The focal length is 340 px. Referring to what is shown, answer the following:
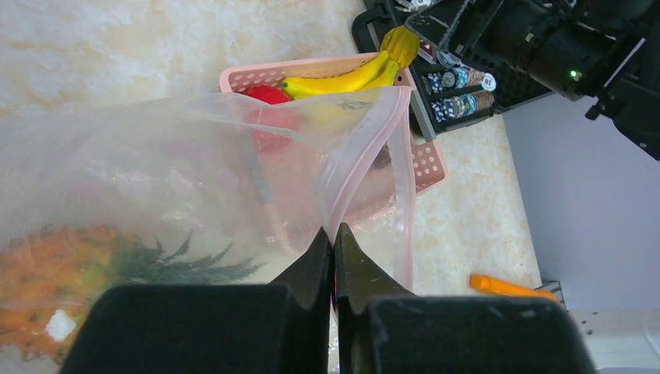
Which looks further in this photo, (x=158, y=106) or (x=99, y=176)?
(x=158, y=106)

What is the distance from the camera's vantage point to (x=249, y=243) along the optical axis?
32.7 centimetres

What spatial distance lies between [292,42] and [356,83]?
12.1 cm

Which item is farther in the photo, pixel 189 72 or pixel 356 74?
pixel 356 74

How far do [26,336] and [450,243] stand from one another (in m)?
0.566

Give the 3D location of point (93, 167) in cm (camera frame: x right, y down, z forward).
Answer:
(-22.7, -1.8, 31.2)

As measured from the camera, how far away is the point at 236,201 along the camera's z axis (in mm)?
321

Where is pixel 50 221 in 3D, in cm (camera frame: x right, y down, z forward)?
(-25.3, 3.1, 29.6)

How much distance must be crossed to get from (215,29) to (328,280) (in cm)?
44.9

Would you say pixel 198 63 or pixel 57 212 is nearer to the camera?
pixel 57 212

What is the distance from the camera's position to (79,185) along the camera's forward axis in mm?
306

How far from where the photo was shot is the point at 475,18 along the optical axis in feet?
1.127

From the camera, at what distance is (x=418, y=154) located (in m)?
0.525

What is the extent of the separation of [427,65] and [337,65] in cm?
22.4

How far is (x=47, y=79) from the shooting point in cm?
32.7

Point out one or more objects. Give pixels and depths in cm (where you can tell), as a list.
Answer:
- pale-pink zipper [369, 151]: 15.0 cm
- clear zip-top bag [179, 164]
- pineapple [93, 266]: 30.2 cm

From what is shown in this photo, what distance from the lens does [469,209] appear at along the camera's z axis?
0.655m

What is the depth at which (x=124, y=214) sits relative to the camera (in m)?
0.313
